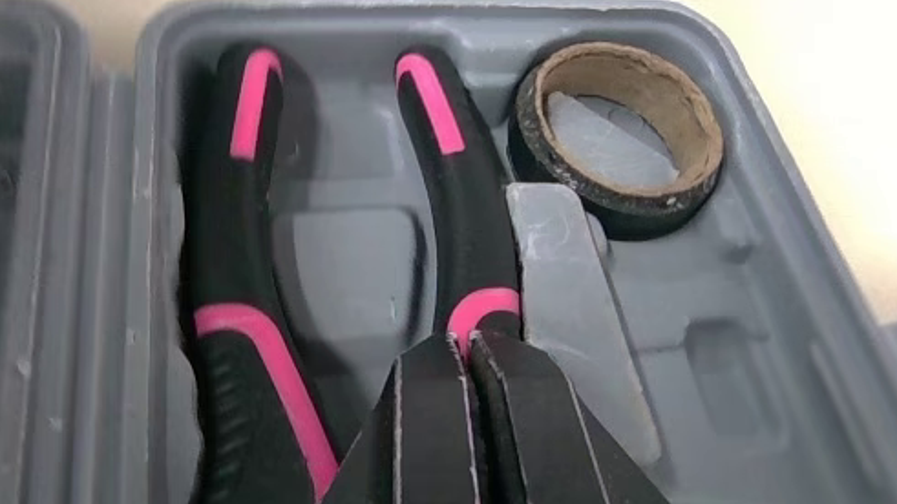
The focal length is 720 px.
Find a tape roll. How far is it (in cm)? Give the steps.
Position in the image: (633, 77)
Edge pixels: (528, 73), (708, 194)
Span in pixels = √((708 − 528)² + (194 − 73)²) = 217 px
Actual span ≈ 4.0 cm
Distance from the camera = focal length × actual span / span in pixels = 720 × 4.0 / 217 = 13.3 cm
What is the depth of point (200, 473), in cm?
9.3
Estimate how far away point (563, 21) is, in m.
0.139
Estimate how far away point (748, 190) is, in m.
0.135
